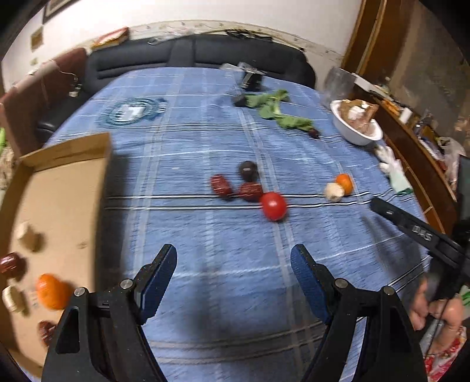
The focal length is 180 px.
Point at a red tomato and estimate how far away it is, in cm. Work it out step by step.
Position in the image: (274, 206)
Opposite edges: (269, 192), (279, 220)
Apparent size = √((279 - 269)² + (220 - 192)²) = 30 px
True size ≈ 3.3 cm
Depth = focal length × true size / apparent size = 180 × 3.3 / 30 = 19.8 cm
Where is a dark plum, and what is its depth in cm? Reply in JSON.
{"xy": [248, 169], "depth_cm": 21.9}
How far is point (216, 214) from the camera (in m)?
0.194
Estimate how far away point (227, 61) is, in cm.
96.5
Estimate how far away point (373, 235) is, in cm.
20.9
